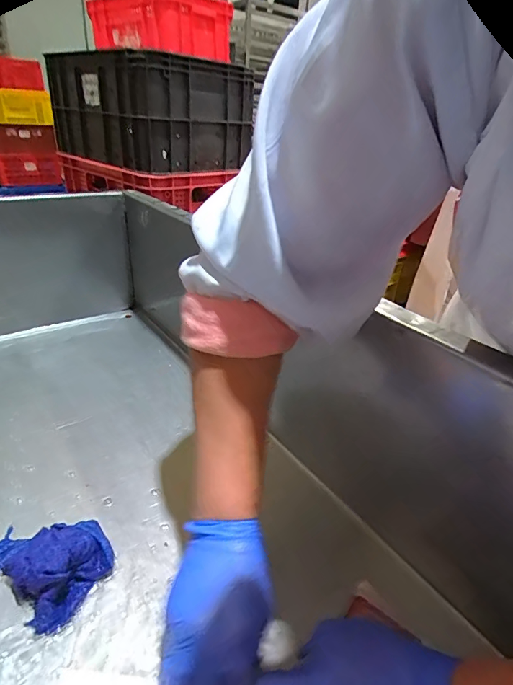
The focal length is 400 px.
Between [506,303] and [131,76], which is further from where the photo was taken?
[131,76]

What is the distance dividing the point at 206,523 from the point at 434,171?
287 millimetres

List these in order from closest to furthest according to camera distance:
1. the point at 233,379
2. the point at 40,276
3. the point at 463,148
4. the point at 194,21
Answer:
the point at 463,148, the point at 233,379, the point at 40,276, the point at 194,21

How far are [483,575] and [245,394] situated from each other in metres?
0.307

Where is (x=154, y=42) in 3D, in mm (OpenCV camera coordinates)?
(-310, -911, 1228)

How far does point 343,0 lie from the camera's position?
0.644ft

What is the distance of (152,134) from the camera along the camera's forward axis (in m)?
0.848

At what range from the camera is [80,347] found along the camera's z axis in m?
0.707

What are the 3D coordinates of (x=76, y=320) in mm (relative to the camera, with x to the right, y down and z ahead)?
(-342, -42, 769)

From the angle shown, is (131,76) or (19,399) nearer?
(19,399)

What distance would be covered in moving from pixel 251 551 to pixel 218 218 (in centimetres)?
24.9

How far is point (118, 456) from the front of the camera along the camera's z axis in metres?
0.502

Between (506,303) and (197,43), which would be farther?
(197,43)

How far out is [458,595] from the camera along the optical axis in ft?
1.268

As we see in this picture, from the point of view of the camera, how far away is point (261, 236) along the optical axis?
10.36 inches

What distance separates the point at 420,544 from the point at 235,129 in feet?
3.216

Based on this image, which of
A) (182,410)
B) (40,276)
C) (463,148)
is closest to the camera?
(463,148)

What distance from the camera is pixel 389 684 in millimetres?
257

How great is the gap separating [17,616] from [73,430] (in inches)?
9.05

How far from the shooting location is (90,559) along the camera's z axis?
36.4cm

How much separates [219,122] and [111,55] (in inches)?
12.23

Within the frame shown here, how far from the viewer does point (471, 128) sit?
18.8 centimetres

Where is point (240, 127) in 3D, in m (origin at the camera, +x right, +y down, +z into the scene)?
(-0.041, -0.547, 1.029)
